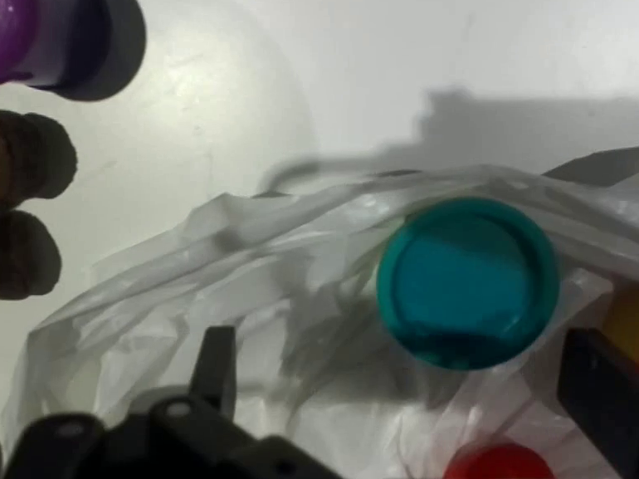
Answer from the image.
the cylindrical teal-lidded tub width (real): 0.05 m.
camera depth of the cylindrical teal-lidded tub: 0.18 m.
